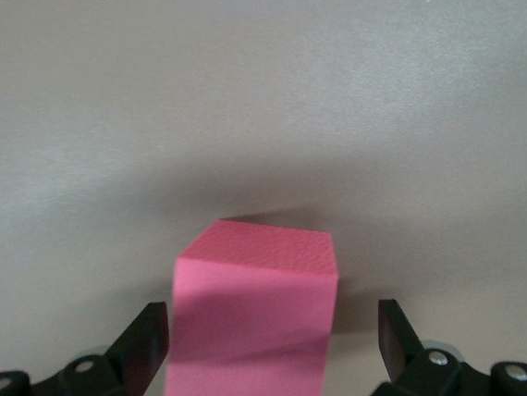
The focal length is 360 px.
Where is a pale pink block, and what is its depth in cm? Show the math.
Position in the image: (255, 289)
Edges: (173, 306), (332, 318)
Size in pixels = sqrt((332 - 173)^2 + (318 - 306)^2) = 159 px
True size: about 5.8 cm
Distance from the camera = focal length * true size / size in pixels = 360 * 5.8 / 159 = 13.1 cm
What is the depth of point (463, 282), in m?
0.183
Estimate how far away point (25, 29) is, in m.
0.178
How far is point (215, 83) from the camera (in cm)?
17.7
